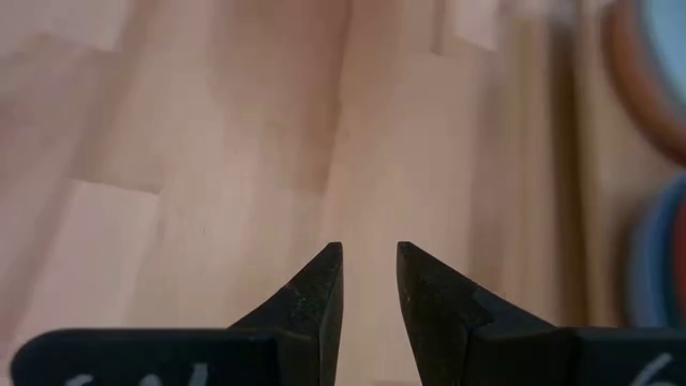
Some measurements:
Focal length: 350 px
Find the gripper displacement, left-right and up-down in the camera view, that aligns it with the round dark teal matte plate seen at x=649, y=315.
Right: 16 cm / down: 7 cm.
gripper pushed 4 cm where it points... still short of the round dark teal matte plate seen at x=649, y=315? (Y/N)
Y.
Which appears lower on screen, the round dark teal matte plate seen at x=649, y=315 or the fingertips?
The round dark teal matte plate seen at x=649, y=315.
